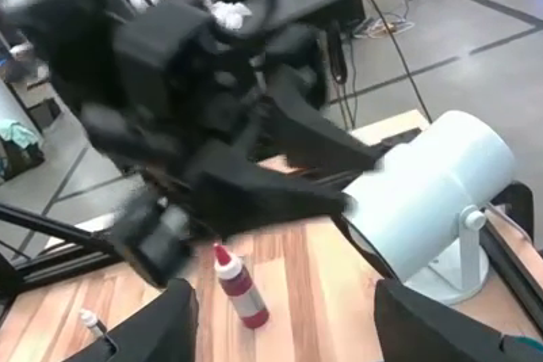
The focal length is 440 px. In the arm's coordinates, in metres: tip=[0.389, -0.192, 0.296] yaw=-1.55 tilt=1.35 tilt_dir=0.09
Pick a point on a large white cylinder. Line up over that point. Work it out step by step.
Large white cylinder: at (427, 197)
Spot straight below the gripper: below the picture
Offset right in the picture ≈ 0.106 m
Offset up in the picture ≈ 0.248 m
Picture right, in the arm's axes = (cos(yaw), sin(yaw)) = (cos(-1.55), sin(-1.55)) = (0.021, -1.000)
Picture up, in the arm's axes = (-sin(yaw), cos(yaw)) = (1.000, 0.021)
Move = offset right * picture right + offset up * picture up = 0.106 * (0.021, -1.000) + 0.248 * (1.000, 0.021) = (0.250, -0.101) m
New position = tip + move = (0.389, -0.192) + (0.250, -0.101) = (0.639, -0.293) m
Distance to move = sqrt(0.250^2 + (-0.101)^2) = 0.270 m
Lined up to begin with (within 0.02 m)? 0.270 >= 0.02, so no
